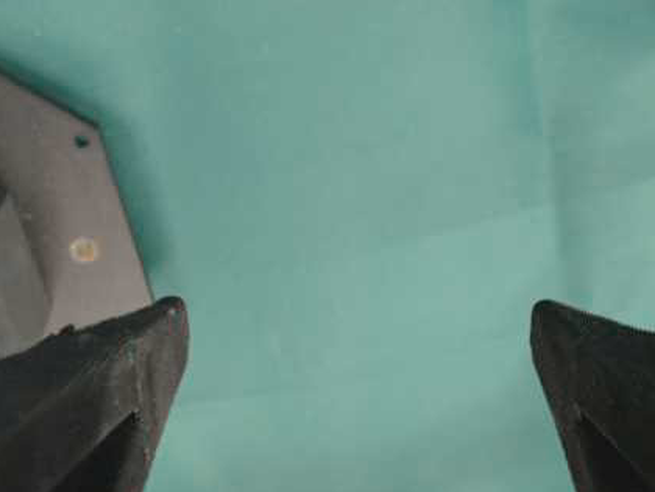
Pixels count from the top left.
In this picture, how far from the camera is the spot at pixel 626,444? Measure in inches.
Approximately 4.7 in.
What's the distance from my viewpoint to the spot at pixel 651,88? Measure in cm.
Approximately 43.0 cm.
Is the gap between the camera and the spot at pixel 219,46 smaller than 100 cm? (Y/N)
Y.
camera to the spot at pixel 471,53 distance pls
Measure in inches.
Approximately 16.3 in.
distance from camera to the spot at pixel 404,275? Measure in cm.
Approximately 45.3 cm.
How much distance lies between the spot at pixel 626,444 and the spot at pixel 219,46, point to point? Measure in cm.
Approximately 31.2 cm.
